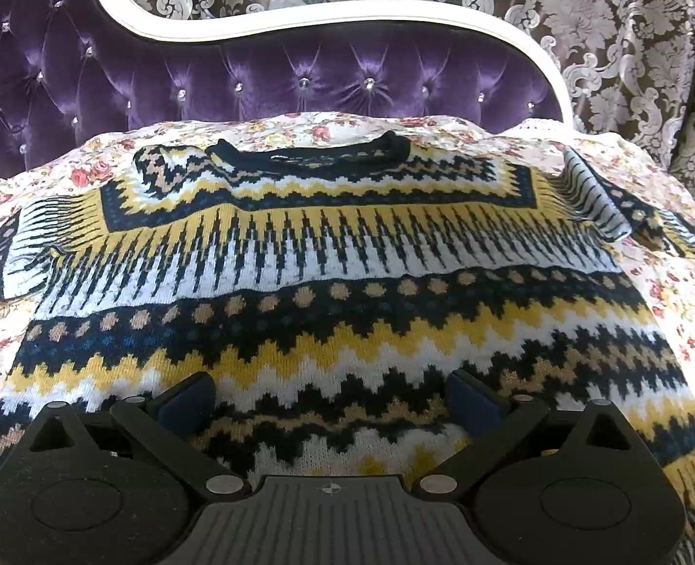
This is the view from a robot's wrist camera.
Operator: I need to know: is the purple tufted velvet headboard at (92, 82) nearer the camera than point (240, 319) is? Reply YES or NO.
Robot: NO
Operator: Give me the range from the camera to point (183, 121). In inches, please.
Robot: 17 in
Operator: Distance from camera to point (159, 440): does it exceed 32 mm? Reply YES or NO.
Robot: YES
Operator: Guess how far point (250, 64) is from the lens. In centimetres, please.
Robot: 44 cm
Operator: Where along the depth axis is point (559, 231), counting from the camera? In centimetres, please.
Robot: 24 cm
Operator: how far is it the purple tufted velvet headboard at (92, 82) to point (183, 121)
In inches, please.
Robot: 7 in
